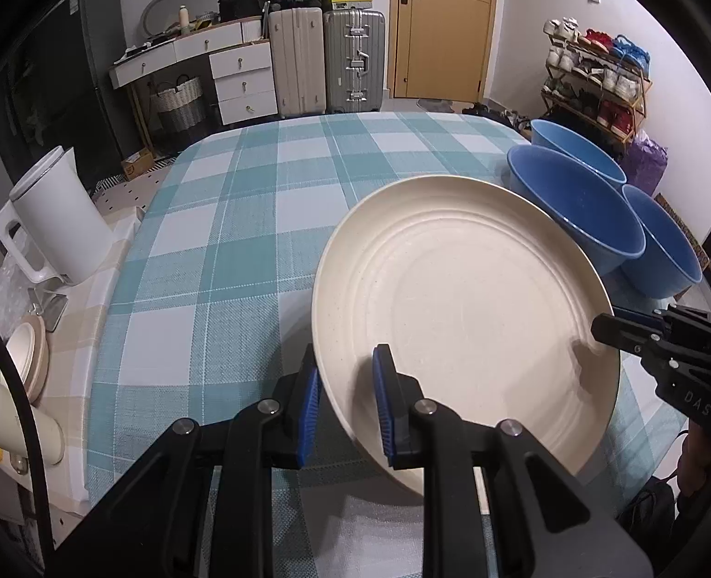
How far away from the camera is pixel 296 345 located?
225mm

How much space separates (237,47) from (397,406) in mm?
2076

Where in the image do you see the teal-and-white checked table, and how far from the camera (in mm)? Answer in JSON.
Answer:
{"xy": [219, 266], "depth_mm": 276}

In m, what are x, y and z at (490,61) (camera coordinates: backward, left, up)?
(-1.988, -1.474, 2.389)

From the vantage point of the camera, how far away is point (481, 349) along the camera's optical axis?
155 millimetres

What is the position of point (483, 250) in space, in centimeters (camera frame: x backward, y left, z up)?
(-19.1, -9.5, 2.7)

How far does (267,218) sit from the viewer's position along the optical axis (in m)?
0.321

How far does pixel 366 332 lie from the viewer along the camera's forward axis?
15.1 cm

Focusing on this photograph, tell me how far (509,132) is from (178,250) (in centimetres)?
73.2

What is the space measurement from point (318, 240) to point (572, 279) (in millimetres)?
252

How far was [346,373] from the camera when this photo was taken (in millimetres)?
133

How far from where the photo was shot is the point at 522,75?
1741 millimetres

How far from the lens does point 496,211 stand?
20.2cm

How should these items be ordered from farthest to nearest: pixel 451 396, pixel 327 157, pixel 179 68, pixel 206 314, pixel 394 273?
pixel 179 68, pixel 327 157, pixel 206 314, pixel 394 273, pixel 451 396

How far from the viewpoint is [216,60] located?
3.906ft

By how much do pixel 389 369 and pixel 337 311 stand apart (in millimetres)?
56

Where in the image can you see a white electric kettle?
(57, 220)

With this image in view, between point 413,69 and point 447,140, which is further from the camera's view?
point 413,69

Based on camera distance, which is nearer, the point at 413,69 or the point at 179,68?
the point at 179,68
